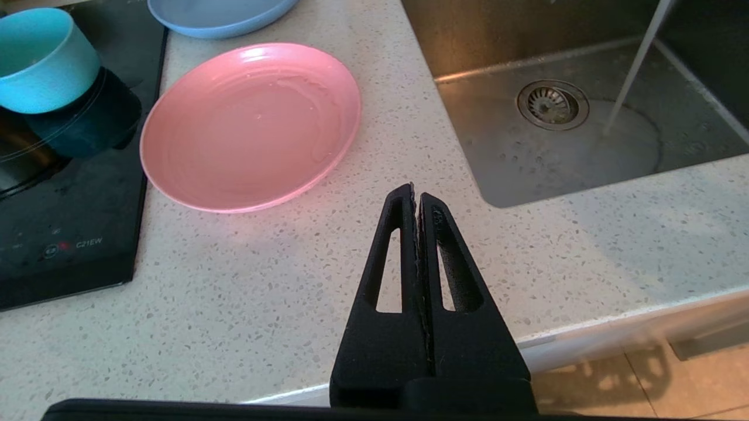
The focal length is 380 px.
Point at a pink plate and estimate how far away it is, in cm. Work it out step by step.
Location: (251, 126)
Edge pixels: (148, 177), (355, 80)
Span in the image = sqrt((355 - 148)^2 + (177 - 80)^2) = 229 px
Real span ≈ 19.8 cm
Depth = focal length * real span / span in the image = 380 * 19.8 / 229 = 32.9 cm
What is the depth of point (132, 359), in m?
0.270
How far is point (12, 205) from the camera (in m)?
0.349
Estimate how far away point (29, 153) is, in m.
0.368
